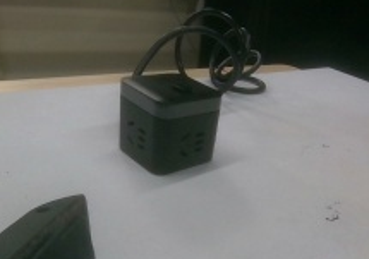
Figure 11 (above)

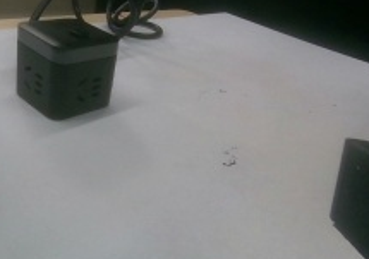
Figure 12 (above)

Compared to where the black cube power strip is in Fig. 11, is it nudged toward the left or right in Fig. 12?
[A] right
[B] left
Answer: B
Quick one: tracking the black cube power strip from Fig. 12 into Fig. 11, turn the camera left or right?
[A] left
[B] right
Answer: B
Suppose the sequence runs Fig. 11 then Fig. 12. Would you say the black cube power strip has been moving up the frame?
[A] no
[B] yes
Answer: B
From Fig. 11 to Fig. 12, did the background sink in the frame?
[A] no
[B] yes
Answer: A
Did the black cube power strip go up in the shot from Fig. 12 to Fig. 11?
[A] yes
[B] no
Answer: B
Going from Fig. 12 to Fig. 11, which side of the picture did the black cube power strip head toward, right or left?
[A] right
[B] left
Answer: A
